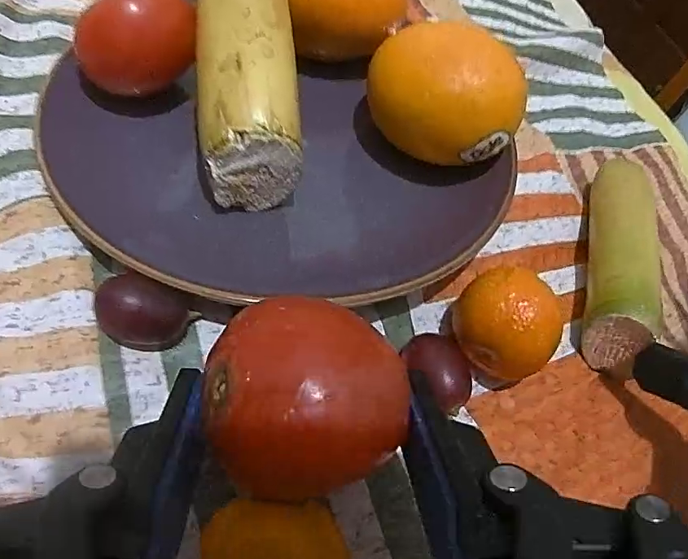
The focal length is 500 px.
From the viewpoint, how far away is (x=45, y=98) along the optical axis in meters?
0.158

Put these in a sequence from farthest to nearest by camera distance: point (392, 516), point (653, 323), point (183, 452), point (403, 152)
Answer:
point (403, 152) > point (653, 323) > point (392, 516) > point (183, 452)

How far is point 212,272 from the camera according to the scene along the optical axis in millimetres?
142

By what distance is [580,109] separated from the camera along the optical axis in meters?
0.278

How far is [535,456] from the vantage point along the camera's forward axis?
0.492 feet

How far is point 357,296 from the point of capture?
146 millimetres

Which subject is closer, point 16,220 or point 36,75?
point 16,220

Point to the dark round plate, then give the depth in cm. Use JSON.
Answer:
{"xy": [159, 211], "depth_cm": 15.7}

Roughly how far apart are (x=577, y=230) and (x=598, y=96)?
5.82 inches

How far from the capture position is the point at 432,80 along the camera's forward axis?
0.166 m

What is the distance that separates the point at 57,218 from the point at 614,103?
1.138ft

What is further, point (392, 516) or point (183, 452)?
point (392, 516)

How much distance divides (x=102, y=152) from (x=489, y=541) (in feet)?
0.550

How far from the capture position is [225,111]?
146 mm

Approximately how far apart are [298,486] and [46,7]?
0.245 metres

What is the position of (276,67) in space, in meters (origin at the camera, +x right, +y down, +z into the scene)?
(-0.021, -0.069, 0.152)

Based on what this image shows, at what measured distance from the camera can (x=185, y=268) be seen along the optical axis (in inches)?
5.48

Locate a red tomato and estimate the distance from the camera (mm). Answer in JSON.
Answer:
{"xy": [305, 394], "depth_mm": 90}

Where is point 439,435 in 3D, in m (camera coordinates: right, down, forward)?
(0.018, 0.030, 0.091)
